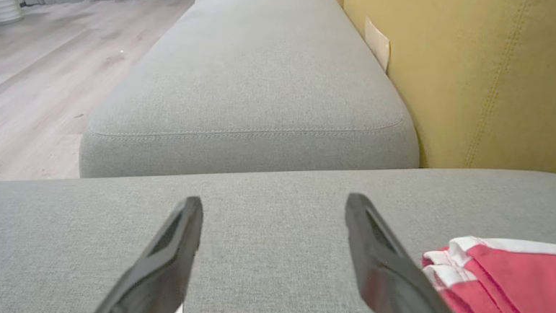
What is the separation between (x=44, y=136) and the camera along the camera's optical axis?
1237 millimetres

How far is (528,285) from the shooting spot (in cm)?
19.8

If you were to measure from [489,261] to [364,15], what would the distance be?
946mm

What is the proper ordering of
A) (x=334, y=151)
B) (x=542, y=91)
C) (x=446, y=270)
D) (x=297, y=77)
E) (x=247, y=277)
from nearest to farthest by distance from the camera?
(x=446, y=270), (x=247, y=277), (x=542, y=91), (x=334, y=151), (x=297, y=77)

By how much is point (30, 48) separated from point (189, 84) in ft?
7.029

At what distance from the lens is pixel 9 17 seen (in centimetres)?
279.1

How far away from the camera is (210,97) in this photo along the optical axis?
593 mm

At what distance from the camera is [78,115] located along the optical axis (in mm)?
1367

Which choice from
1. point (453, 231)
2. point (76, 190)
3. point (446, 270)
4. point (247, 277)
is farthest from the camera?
point (76, 190)

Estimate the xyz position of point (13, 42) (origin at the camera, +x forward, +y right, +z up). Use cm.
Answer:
(233.6, -177.0, 76.7)

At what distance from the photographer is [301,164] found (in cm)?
54.5

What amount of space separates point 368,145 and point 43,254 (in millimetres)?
436

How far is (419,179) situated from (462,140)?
171mm

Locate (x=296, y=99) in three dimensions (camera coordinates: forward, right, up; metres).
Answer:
(0.583, 0.030, 0.091)

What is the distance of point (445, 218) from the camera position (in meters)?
0.315

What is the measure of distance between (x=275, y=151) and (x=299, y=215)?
23.4 centimetres

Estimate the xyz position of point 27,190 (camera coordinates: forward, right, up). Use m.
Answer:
(0.377, -0.275, -0.037)

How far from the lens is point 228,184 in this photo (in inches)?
14.84

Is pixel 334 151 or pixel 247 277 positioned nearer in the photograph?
pixel 247 277

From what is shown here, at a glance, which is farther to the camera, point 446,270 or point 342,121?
point 342,121

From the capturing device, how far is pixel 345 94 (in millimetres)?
602

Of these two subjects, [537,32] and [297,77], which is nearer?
[537,32]

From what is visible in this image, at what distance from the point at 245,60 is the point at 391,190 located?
0.447 metres
